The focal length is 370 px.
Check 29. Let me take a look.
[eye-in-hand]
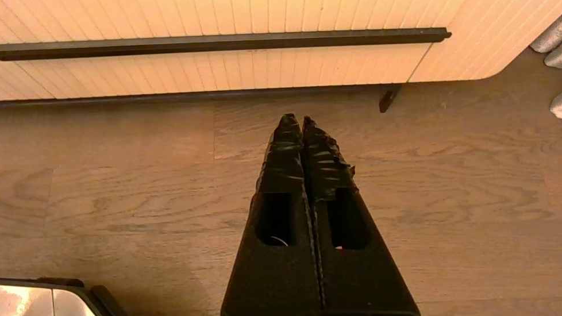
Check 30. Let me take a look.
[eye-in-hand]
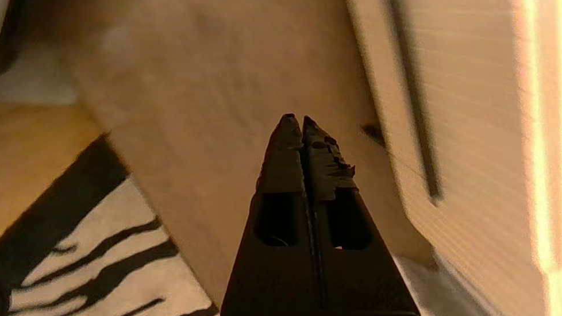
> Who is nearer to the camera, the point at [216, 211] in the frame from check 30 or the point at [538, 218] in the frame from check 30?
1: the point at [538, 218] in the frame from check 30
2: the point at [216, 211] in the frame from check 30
1
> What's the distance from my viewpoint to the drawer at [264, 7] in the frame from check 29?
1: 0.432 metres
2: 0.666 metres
1
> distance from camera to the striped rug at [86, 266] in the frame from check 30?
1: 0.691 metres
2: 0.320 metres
1
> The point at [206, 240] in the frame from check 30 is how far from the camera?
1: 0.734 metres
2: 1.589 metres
1
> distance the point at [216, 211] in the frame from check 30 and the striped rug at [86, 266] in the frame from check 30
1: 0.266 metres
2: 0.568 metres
1
